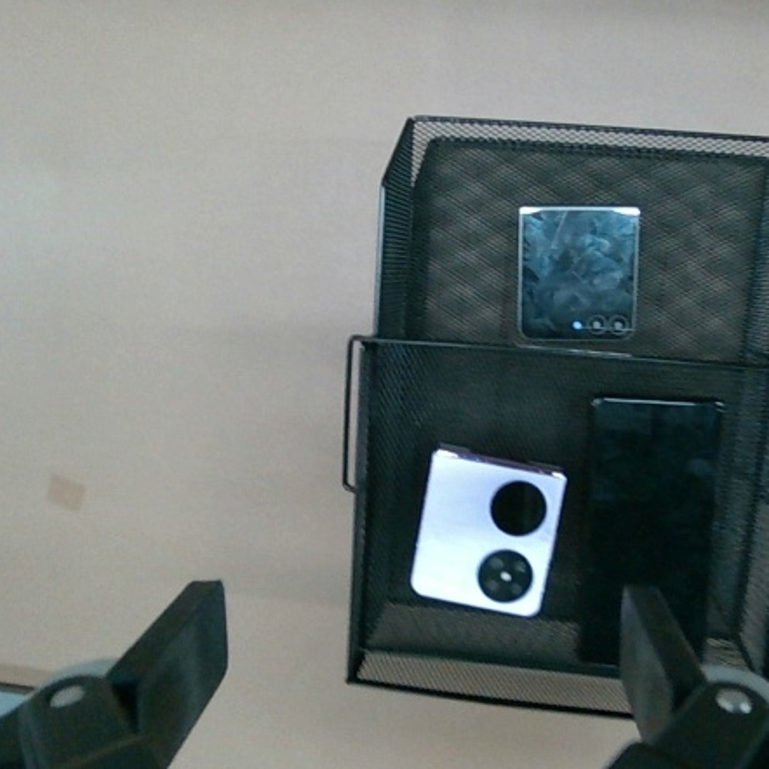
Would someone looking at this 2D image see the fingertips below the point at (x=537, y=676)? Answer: no
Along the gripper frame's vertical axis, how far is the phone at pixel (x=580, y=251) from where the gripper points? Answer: up 9.3cm
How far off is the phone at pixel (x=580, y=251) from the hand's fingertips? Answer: 29.0cm
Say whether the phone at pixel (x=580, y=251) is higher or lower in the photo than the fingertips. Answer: higher
